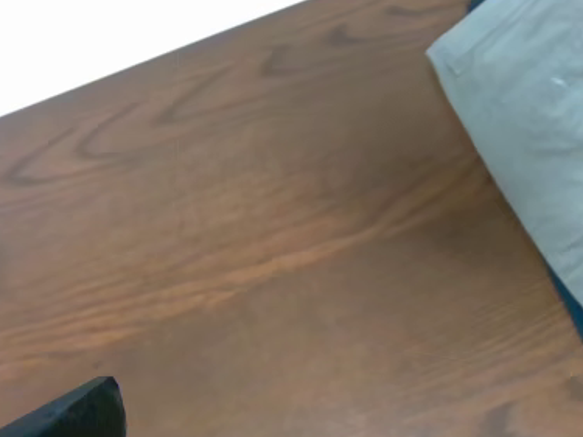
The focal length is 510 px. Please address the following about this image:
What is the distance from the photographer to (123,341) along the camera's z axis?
1.688 ft

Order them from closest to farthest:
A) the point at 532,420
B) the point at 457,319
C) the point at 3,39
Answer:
1. the point at 532,420
2. the point at 457,319
3. the point at 3,39

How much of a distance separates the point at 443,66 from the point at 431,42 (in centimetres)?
5.4

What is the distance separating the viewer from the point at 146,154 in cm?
61.1

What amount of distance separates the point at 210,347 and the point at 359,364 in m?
0.143

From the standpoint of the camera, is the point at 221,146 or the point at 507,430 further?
the point at 221,146

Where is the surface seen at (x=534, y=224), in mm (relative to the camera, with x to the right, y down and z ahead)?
(223, 5, 438)

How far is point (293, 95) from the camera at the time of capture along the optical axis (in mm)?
592

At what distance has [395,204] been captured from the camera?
0.496 metres

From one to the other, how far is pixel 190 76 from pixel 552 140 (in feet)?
1.408

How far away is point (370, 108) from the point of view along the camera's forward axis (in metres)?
0.556

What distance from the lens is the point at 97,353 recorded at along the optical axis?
51.7 cm

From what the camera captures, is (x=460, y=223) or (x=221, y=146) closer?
(x=460, y=223)

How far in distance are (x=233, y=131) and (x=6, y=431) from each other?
0.530m

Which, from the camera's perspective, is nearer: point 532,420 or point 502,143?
point 532,420

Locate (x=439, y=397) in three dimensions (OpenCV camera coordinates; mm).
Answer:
(124, 150, 406)

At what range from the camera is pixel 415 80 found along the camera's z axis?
1.822 feet

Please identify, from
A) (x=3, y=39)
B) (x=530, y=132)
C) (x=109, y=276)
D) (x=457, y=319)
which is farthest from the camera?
(x=3, y=39)

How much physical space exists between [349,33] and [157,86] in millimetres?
244

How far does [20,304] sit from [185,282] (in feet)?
0.598

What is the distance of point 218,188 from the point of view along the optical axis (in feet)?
1.848

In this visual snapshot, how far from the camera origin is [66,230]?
59.4 centimetres

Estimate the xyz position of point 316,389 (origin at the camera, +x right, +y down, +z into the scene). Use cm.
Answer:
(2.3, 15.0, 43.9)
